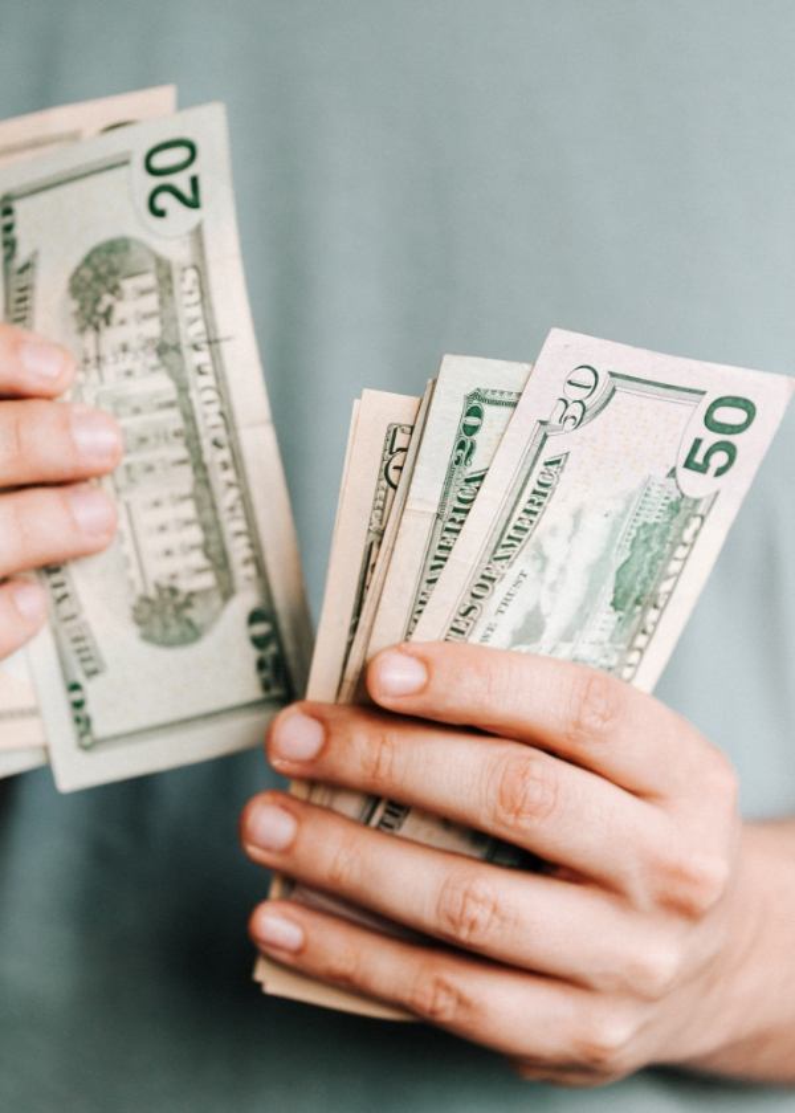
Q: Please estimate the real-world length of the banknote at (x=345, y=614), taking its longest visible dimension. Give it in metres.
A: Roughly 0.150 metres.
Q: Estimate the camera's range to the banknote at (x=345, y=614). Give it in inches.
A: Roughly 10.4 inches.
